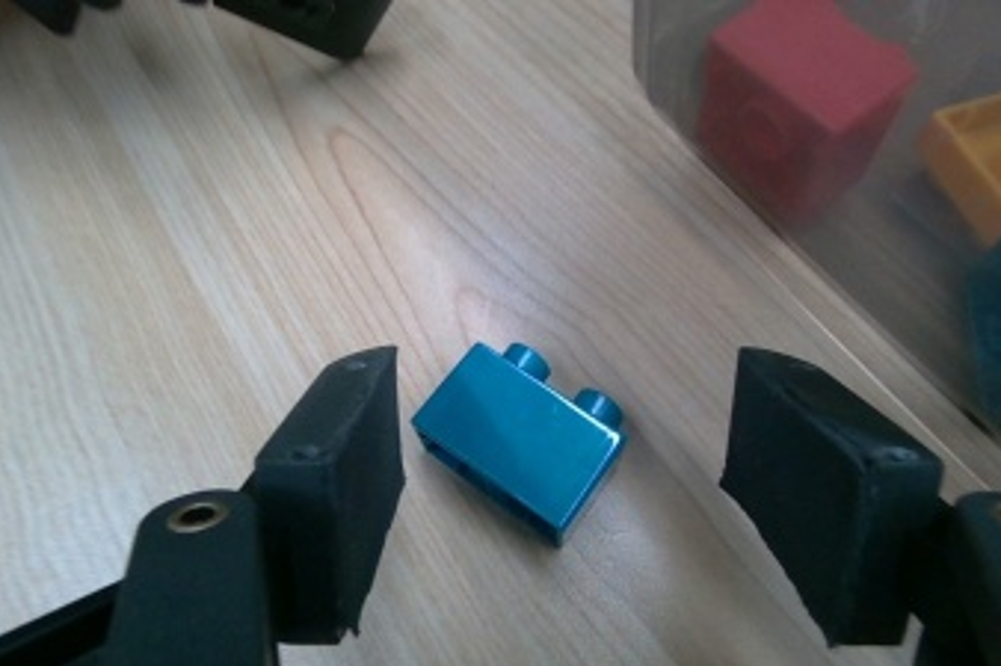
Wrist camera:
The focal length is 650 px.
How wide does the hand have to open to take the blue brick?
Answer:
Close to 20 millimetres.
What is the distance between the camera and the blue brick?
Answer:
The depth is 106 millimetres.
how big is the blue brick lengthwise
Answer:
I'd put the blue brick at 31 millimetres.
